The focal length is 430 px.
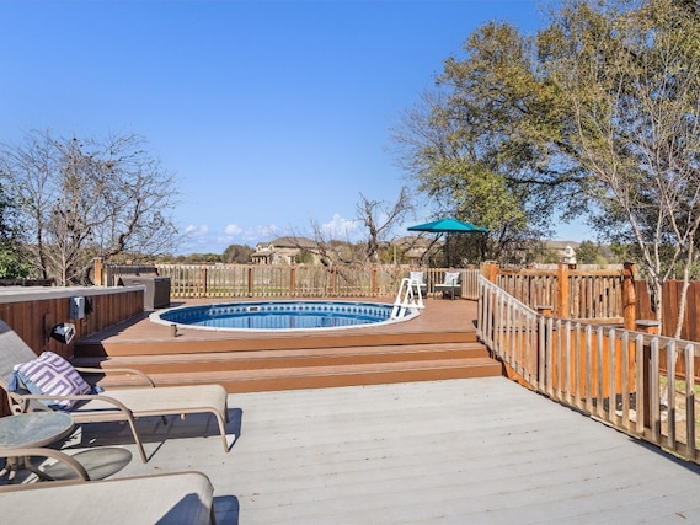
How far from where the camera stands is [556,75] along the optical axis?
957 centimetres

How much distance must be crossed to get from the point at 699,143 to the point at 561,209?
26.9 feet

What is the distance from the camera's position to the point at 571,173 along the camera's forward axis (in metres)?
14.2

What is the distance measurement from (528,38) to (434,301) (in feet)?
31.5

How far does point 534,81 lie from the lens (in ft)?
43.6

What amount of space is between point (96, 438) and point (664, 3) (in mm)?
11839

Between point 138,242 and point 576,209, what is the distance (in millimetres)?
13575

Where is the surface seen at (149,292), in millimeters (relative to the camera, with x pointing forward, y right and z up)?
(9146, -4203, -621)

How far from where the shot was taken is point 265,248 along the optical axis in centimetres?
3814

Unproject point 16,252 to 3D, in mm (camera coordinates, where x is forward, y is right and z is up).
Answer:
(10601, -8078, 238)

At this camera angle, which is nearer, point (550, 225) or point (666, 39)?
point (666, 39)

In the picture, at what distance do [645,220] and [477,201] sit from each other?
18.4 feet

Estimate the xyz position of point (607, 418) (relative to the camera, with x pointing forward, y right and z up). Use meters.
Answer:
(3.69, 2.21, -1.34)

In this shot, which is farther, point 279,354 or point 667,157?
point 667,157

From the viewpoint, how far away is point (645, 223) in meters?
10.5

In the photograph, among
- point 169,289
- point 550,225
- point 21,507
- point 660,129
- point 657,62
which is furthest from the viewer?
point 550,225

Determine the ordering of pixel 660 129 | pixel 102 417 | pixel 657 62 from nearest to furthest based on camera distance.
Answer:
pixel 102 417
pixel 660 129
pixel 657 62

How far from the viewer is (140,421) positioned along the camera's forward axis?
3789 mm

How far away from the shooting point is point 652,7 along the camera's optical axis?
8.82 meters

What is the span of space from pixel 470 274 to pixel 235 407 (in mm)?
9494

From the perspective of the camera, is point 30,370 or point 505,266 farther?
point 505,266

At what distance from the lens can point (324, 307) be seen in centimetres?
1182

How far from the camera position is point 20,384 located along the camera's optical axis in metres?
2.98
